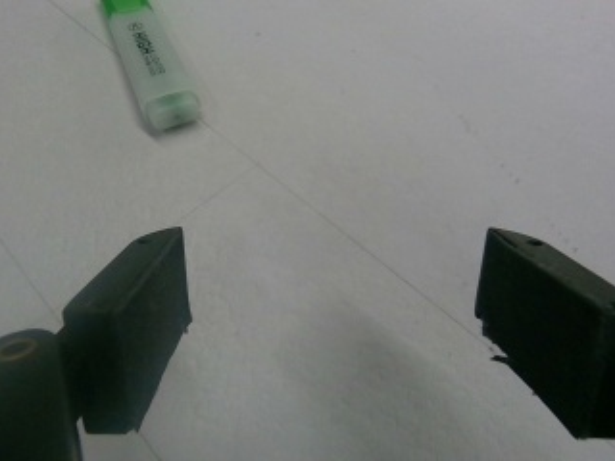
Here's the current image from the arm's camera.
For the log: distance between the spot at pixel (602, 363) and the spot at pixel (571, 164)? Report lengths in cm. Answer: 14.8
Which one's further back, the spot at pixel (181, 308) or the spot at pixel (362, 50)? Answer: spot at pixel (362, 50)
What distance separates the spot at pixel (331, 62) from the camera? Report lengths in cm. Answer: 21.5
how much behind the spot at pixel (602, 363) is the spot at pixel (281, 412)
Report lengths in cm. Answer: 5.9
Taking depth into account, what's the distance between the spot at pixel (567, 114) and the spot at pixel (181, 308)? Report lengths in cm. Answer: 20.4
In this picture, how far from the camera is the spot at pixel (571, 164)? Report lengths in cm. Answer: 18.8
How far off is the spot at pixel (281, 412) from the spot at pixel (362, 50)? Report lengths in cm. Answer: 18.2
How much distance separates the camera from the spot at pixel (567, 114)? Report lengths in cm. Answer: 20.5
